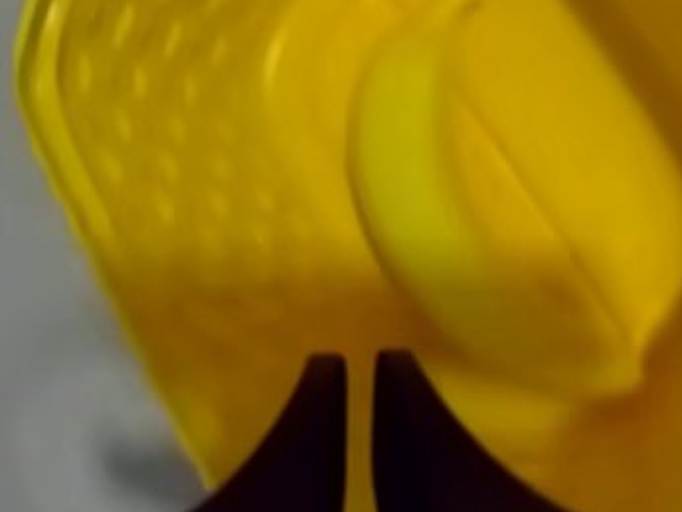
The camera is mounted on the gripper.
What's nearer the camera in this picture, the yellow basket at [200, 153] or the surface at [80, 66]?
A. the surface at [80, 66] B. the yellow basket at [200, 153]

A.

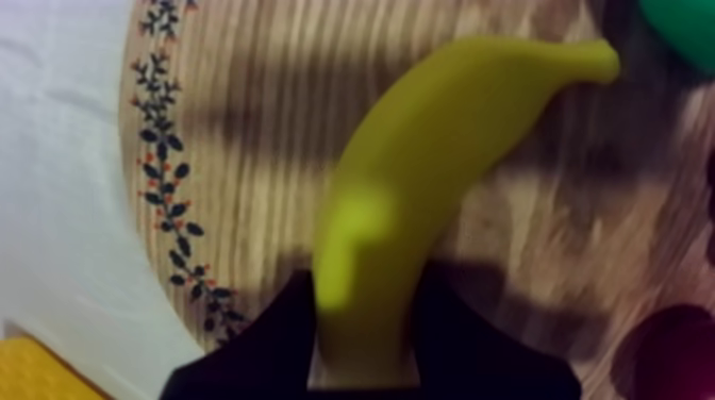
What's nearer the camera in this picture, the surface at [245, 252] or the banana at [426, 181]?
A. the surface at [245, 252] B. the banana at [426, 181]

B.

